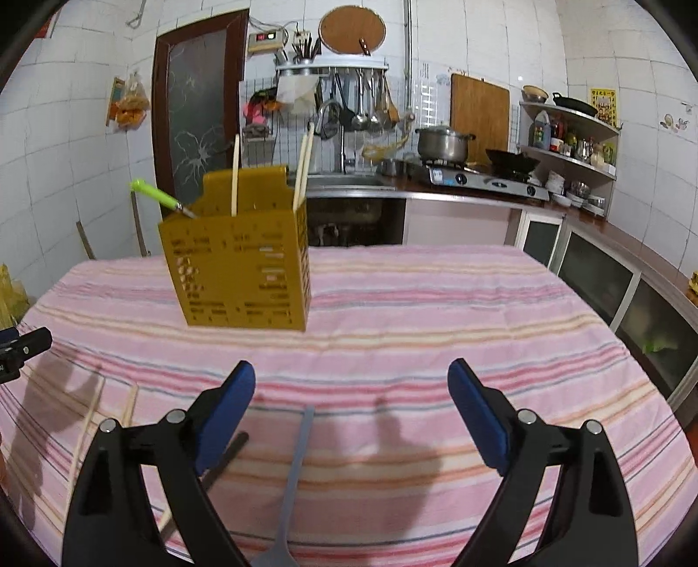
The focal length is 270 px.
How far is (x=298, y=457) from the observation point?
0.522ft

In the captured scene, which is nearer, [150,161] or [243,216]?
[243,216]

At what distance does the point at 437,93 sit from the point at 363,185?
2.777ft

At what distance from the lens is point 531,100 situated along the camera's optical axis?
3.702ft

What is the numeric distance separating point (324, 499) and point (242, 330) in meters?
0.20

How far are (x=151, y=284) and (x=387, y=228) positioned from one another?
0.97 metres

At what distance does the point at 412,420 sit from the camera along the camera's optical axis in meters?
0.18

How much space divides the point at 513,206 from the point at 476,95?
2.707 feet

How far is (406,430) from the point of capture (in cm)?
17.8

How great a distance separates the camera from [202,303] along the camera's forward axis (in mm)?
266

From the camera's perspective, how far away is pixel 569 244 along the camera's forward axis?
1.03 m

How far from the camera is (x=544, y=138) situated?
45.47 inches

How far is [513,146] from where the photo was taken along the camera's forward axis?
4.499 feet

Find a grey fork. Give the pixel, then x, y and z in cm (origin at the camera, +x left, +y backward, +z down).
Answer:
(296,462), at (3.7, -15.6, 12.3)

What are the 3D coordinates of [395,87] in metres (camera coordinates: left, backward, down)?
(-0.251, -1.164, -1.093)

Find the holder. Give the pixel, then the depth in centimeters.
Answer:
[239,279], 25.2 centimeters

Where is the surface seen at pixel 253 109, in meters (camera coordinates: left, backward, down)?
(0.521, -1.155, -0.956)

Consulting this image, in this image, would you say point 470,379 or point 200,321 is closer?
point 470,379

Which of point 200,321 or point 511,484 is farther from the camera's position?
point 200,321
